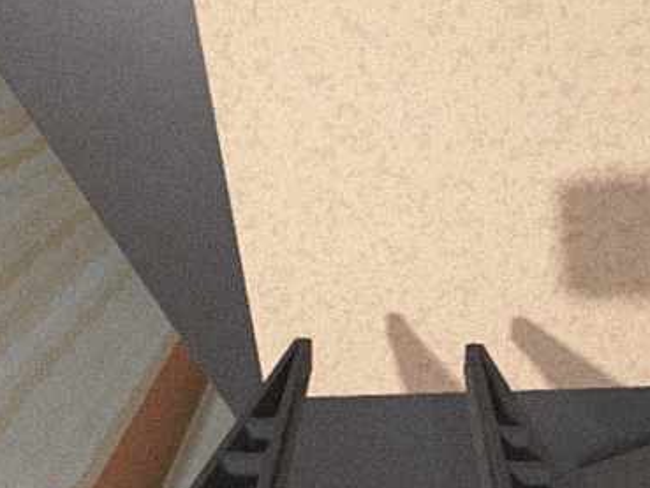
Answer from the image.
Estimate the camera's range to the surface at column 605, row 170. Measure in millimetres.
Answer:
About 157 millimetres
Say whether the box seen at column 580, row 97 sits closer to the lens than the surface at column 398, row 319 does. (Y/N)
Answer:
Y
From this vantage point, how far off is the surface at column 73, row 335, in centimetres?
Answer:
About 51.1 centimetres
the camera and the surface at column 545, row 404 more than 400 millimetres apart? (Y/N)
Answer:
N
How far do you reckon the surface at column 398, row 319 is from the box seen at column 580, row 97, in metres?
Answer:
About 0.084 metres
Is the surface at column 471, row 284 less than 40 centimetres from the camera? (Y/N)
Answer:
Y
